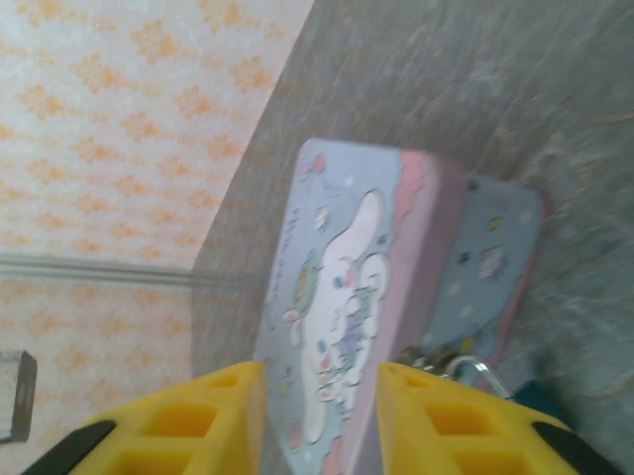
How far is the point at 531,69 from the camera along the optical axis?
19.5 centimetres

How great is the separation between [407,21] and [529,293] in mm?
222

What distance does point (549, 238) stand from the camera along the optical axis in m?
0.177

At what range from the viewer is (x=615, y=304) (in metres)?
0.150

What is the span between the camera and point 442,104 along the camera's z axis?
0.248m

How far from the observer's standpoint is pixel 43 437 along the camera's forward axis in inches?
26.47

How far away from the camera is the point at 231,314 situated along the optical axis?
58.7cm

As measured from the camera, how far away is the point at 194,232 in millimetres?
817

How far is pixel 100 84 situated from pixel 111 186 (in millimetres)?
210

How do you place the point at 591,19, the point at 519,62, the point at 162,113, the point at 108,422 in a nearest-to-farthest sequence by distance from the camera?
the point at 108,422
the point at 591,19
the point at 519,62
the point at 162,113

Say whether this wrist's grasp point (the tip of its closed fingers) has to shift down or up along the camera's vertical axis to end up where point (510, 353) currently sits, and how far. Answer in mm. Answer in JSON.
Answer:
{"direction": "down", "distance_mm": 23}

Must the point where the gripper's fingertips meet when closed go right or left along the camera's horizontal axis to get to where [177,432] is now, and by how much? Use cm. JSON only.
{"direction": "left", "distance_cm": 2.7}

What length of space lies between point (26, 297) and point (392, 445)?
0.934 m

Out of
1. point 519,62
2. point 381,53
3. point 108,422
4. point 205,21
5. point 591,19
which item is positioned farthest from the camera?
point 205,21

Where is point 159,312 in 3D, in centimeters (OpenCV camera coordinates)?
(-37.0, 17.9, 88.6)

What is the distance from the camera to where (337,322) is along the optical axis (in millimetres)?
186

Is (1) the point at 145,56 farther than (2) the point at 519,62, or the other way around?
(1) the point at 145,56

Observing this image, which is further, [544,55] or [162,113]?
[162,113]

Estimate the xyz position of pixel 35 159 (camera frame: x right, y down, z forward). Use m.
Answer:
(-0.443, -0.116, 0.595)

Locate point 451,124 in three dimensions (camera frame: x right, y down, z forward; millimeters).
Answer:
(81, -69, 240)

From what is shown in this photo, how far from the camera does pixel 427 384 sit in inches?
3.06

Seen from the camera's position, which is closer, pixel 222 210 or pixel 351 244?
pixel 351 244

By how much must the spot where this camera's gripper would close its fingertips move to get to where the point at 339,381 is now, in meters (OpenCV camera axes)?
(0.008, 0.033, 0.085)

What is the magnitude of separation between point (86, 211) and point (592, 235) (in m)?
0.778

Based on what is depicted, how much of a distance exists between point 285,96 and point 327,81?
11.6cm

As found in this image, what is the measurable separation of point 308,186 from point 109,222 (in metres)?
0.656

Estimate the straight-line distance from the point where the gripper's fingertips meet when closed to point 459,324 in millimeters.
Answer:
95
